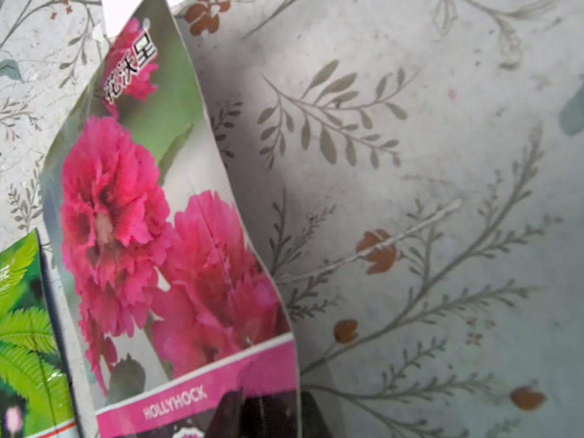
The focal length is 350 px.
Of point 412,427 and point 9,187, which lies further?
point 9,187

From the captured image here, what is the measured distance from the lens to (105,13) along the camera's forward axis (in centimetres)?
15.6

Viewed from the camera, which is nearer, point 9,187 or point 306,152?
point 306,152

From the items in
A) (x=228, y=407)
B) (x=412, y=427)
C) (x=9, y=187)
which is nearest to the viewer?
(x=228, y=407)

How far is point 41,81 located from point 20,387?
13.9 centimetres

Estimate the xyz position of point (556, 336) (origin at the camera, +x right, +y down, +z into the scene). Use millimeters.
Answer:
(67, 28, 96)

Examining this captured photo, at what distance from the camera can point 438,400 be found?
0.104m

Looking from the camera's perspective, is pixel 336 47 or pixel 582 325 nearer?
pixel 582 325

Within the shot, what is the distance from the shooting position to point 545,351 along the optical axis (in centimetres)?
9.6

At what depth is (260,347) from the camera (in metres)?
0.094

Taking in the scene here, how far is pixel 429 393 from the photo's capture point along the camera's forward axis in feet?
0.344

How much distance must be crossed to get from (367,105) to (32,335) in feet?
0.566

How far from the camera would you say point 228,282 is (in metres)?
0.100

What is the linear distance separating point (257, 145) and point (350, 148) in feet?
0.110

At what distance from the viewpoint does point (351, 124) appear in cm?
11.6

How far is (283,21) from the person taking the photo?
4.94 inches

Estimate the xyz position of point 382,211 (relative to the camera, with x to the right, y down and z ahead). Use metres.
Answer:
(0.027, -0.002, 0.111)

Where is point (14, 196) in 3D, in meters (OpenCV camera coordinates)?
(-0.144, -0.011, 0.174)

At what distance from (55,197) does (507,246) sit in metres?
0.164

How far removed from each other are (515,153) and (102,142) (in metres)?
0.132

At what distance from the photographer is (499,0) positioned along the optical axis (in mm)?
103

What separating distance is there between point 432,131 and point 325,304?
5.9 centimetres

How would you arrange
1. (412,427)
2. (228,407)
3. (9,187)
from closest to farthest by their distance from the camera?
(228,407) < (412,427) < (9,187)
